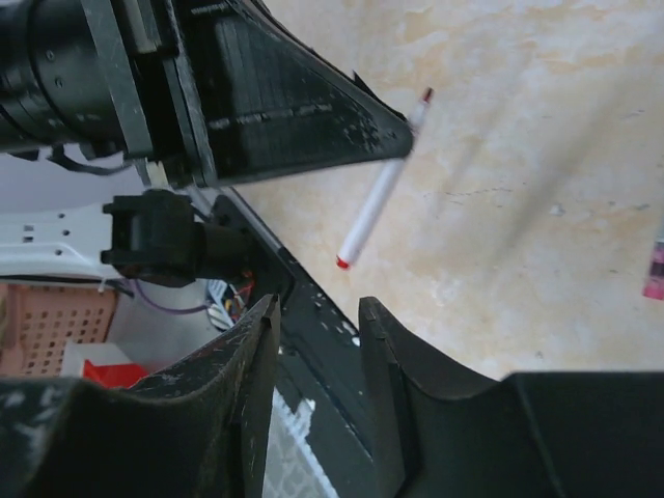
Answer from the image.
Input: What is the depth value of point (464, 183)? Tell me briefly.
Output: In camera coordinates, point (464, 183) has a depth of 0.296m.
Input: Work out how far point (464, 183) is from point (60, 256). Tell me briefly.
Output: distance from point (464, 183) to point (60, 256) is roughly 0.347m
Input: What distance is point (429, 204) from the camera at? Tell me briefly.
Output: The depth at point (429, 204) is 0.316m.
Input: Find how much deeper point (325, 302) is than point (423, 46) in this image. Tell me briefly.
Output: The difference in camera distance, point (325, 302) minus point (423, 46), is 0.051m.
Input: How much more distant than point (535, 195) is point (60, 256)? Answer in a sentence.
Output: The distance from the camera to point (60, 256) minus the distance to point (535, 195) comes out to 0.098m.
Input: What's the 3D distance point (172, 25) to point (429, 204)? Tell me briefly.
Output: Straight-line distance, point (172, 25) to point (429, 204): 0.224m.
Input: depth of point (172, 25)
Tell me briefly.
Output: Point (172, 25) appears at a camera distance of 0.137m.
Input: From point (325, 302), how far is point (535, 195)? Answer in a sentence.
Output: A straight line from point (325, 302) to point (535, 195) would be 0.204m long.
